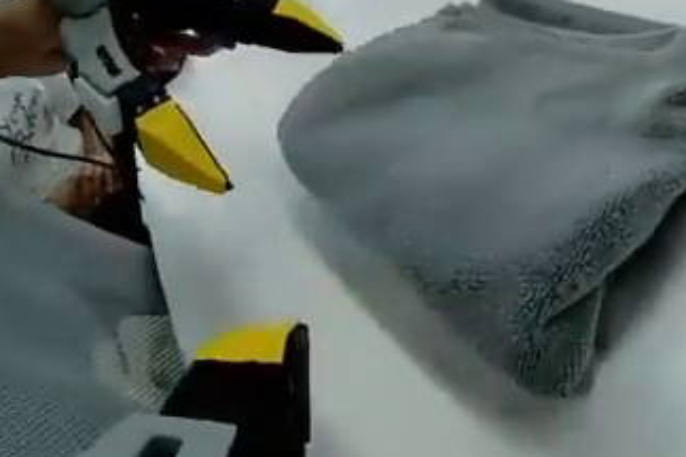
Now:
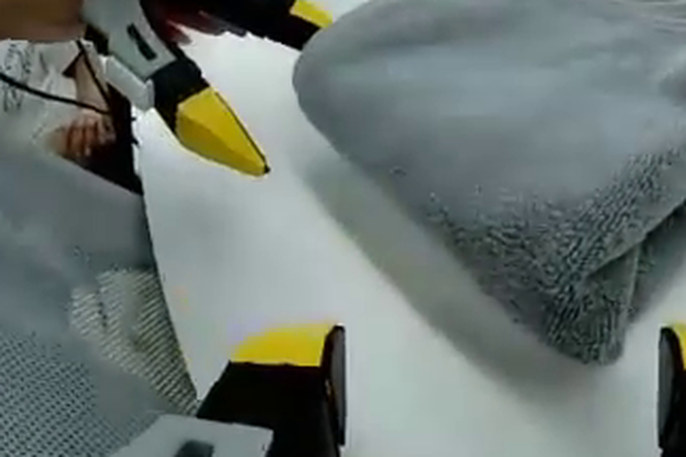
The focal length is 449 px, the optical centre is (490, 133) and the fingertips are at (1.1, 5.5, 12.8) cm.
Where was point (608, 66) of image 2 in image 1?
[574, 108]
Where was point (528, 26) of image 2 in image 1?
[497, 72]
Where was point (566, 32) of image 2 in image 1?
[533, 76]
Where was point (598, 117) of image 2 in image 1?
[561, 162]
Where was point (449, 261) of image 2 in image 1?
[426, 307]
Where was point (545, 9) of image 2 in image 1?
[513, 53]
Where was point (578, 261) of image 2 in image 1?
[534, 310]
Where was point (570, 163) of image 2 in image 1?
[533, 212]
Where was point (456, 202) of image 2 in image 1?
[419, 259]
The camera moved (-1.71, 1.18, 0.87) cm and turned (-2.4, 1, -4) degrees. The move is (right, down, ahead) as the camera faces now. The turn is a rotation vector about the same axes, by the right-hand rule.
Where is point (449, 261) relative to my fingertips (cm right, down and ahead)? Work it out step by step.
In image 1: (426, 307)
Lens distortion: too large to triangulate
Depth: about 18.2 cm
Right of the camera: about -1.7 cm
Down from the camera: about 5.4 cm
Offset = (right, down, depth) - fingertips = (-1.7, 5.4, 18.2) - (1.1, 5.5, 12.8) = (-2.8, -0.1, 5.4) cm
Would the fingertips close on that exact spot? no
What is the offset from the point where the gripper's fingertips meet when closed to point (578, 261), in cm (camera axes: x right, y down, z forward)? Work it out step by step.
In image 1: (534, 310)
Lens distortion: small
Without the rotation = (534, 310) rotated by (2.4, -1, 4) degrees = (514, 291)
Parallax in x = 514 - 578 = -64 px
Pixels from centre = 514 - 490 = 24 px
Depth = (focal length * move right - pixels from centre * move ahead) / parallax = (449 * (-1.71) - 24 * 0.87) / (-64) = (-767.79 - 20.88) / (-64) = -788.67 / (-64) = 12.3 cm
Right of the camera: about 2.5 cm
Down from the camera: about 3.7 cm
Offset = (right, down, depth) - fingertips = (2.5, 3.7, 12.3) - (1.1, 5.5, 12.8) = (1.4, -1.8, -0.5) cm
Would the fingertips close on that exact spot? no
